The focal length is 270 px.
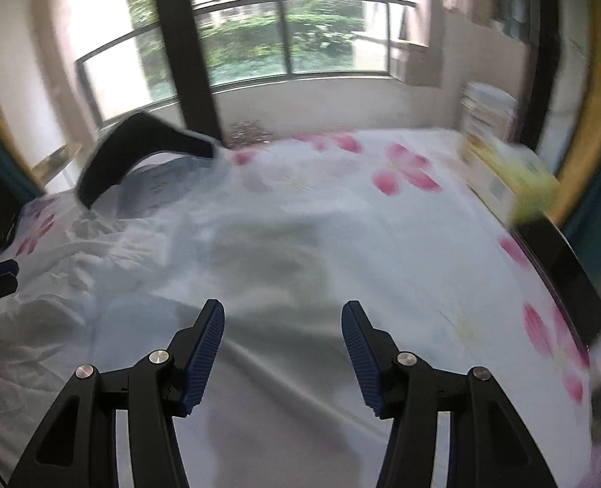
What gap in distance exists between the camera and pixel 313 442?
0.13 meters

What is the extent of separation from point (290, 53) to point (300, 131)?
56.8 cm

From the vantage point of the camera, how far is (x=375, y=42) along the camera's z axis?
56.30 inches

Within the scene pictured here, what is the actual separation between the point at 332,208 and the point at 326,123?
1.67 m

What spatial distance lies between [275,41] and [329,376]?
6.054 ft

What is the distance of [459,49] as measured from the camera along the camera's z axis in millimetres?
1235

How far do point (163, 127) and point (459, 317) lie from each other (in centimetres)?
40.5

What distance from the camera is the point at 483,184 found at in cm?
24.1

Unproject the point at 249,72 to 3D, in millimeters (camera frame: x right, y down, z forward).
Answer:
(-326, -1153, 1504)

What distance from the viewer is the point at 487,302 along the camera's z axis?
174 millimetres

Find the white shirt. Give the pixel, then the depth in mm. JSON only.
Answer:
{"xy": [268, 256], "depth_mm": 234}

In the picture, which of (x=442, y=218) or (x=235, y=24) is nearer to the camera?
(x=442, y=218)

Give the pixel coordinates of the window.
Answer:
(285, 45)

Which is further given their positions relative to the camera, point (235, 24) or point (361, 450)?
point (235, 24)

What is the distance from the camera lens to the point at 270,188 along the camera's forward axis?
303 mm

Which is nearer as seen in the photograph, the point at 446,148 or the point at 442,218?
the point at 442,218

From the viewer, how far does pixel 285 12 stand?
1.20 meters

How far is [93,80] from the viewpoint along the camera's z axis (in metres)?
1.21

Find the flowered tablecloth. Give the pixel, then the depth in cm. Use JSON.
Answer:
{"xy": [406, 179], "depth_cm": 28.9}

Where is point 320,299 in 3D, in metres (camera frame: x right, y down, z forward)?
(0.015, 0.042, 0.197)
